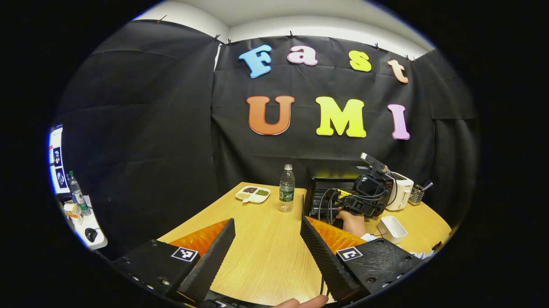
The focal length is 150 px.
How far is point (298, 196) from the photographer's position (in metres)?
0.68

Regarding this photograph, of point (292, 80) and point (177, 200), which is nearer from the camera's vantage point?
point (177, 200)

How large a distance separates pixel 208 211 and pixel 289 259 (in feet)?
1.20

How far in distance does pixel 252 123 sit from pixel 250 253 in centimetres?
79.6

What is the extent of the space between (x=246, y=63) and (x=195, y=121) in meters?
0.61

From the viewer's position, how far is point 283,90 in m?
0.87

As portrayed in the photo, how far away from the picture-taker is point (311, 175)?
465mm

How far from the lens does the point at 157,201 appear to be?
568 millimetres

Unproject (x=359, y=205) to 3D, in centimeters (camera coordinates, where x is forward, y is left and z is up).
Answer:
(27.7, -20.0, -13.4)

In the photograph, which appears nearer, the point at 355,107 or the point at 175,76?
the point at 175,76

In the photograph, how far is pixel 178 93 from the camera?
627 mm

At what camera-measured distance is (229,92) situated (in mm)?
884

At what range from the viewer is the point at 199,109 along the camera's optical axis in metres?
0.78

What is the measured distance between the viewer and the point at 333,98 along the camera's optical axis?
829 mm

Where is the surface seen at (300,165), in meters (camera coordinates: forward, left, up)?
(0.871, -0.159, -0.081)

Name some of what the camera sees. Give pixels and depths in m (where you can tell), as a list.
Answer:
- white toaster (401,196)
- wooden table (262,259): 0.270 m
- small divided dish (252,195): 0.643 m
- water bottle (286,188)
- electric oven (328,198)
- white tray (392,227)

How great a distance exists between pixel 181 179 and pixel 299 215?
67.9 centimetres
